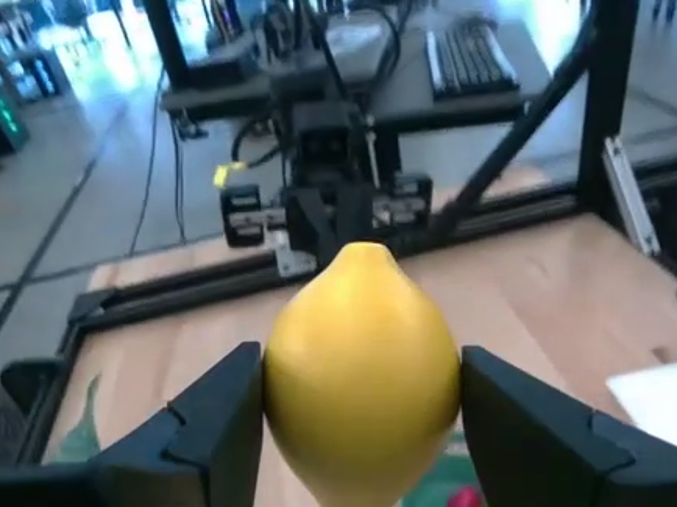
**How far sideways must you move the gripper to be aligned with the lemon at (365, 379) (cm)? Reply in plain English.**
Just about 0.3 centimetres to the left.

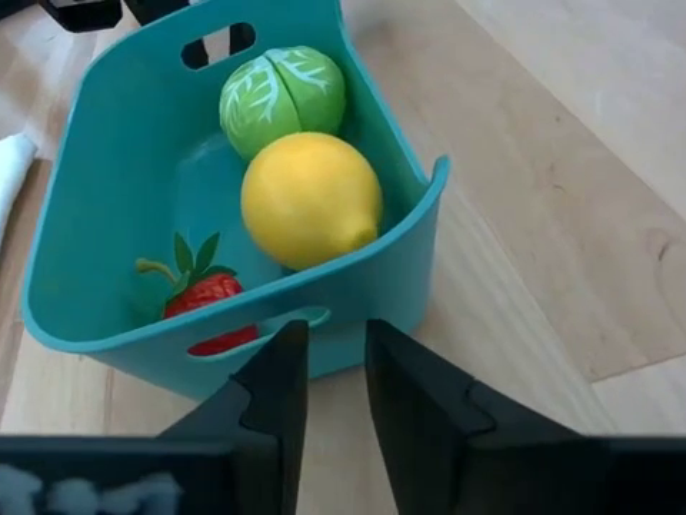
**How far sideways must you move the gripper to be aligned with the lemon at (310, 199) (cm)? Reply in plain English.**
Just about 0.6 centimetres to the left.

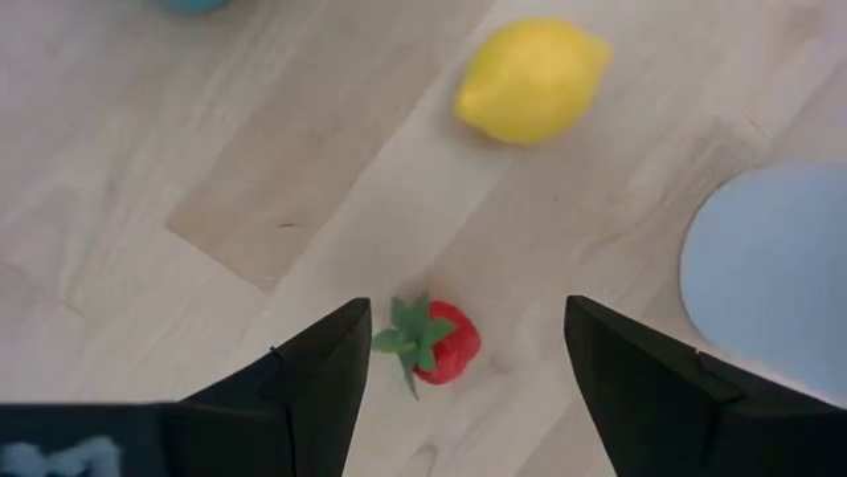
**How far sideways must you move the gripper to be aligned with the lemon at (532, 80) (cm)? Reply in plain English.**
Just about 2.4 centimetres to the right.

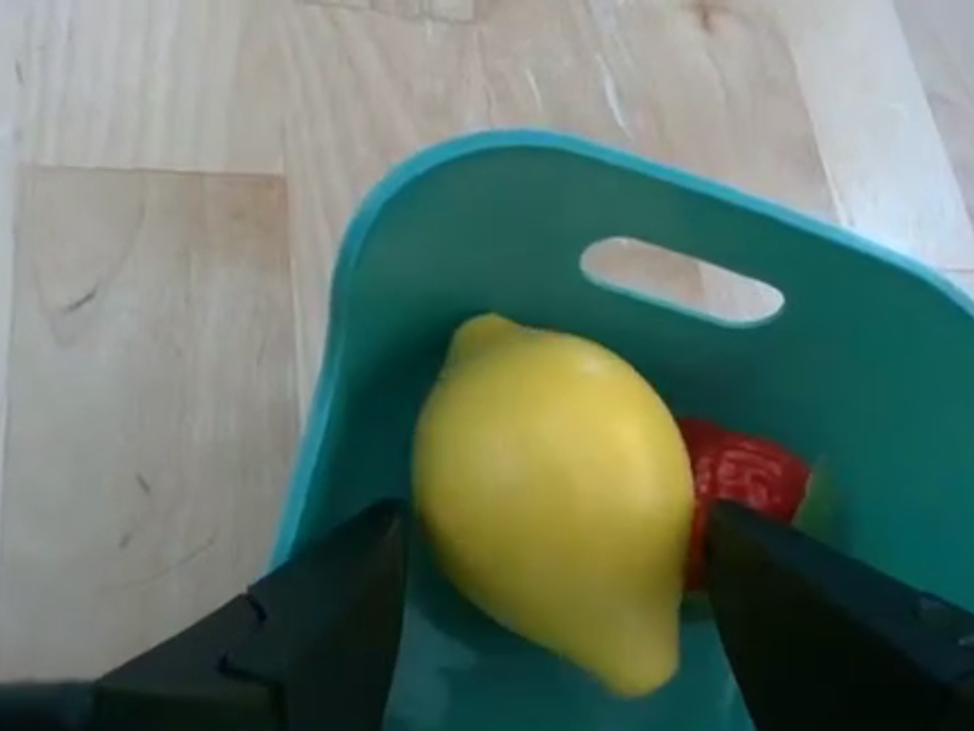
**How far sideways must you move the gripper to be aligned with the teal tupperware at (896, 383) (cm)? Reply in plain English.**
Just about 5.3 centimetres to the right.

